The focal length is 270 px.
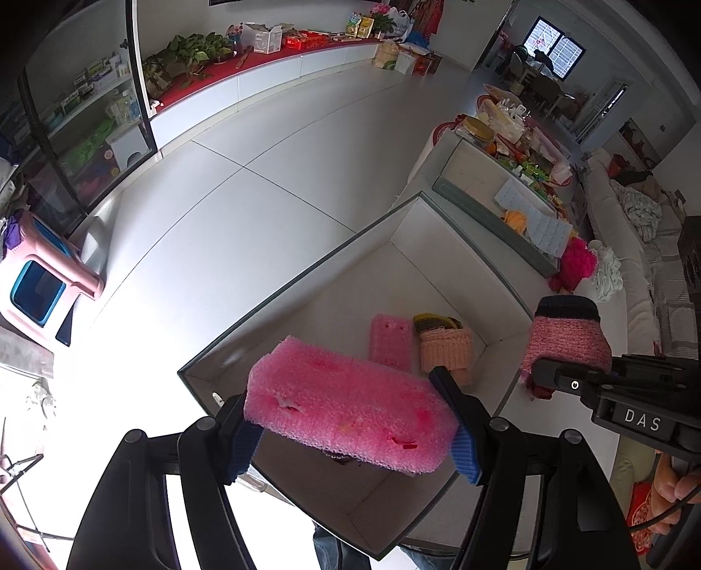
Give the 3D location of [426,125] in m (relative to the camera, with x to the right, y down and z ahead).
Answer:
(0.505, -1.188, 1.516)

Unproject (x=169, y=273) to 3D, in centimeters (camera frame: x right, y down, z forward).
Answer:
(-64.0, -9.1, 78.2)

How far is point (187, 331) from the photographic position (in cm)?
73.5

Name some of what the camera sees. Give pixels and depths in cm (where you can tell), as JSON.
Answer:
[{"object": "distant barred window", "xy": [554, 48]}, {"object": "glossy pale tiled floor", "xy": [145, 395], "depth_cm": 62.5}]

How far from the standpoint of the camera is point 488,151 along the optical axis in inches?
32.21

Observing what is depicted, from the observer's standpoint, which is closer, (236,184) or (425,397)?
(425,397)

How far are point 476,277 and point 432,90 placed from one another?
2617mm

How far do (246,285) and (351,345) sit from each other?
2.173 ft

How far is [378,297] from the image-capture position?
12.29 inches

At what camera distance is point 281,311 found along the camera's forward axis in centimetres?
22.2

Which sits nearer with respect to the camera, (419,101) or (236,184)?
(236,184)

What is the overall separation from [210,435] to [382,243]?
0.302m

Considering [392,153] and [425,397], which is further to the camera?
[392,153]

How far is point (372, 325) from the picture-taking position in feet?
0.940

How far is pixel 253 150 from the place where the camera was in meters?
1.081

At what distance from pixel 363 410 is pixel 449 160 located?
484 millimetres

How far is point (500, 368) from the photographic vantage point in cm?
25.2

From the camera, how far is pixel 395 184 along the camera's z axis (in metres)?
1.166
